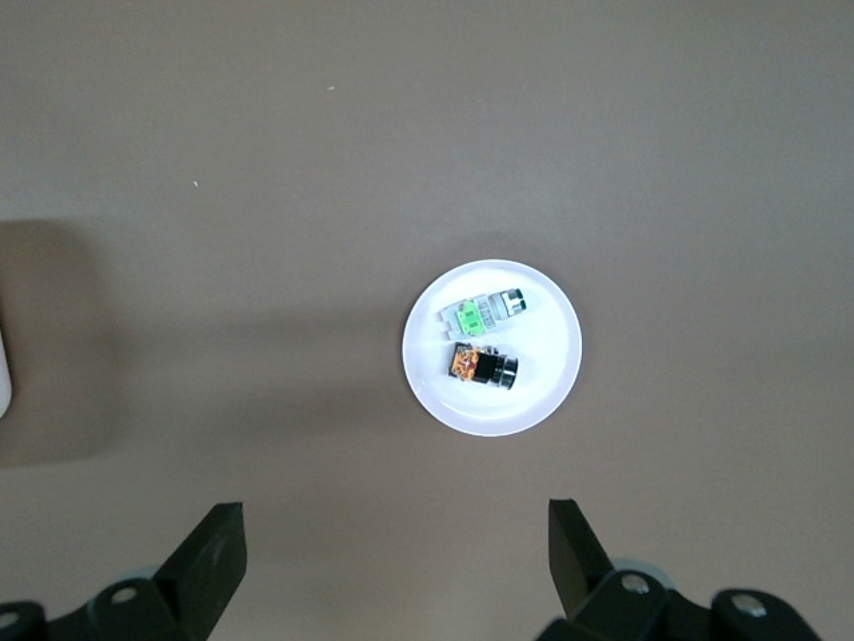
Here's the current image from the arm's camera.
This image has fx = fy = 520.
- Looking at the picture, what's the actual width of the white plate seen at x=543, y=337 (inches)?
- Roughly 7.3 in.
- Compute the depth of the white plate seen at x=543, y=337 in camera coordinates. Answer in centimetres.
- Its depth is about 53.9 cm.
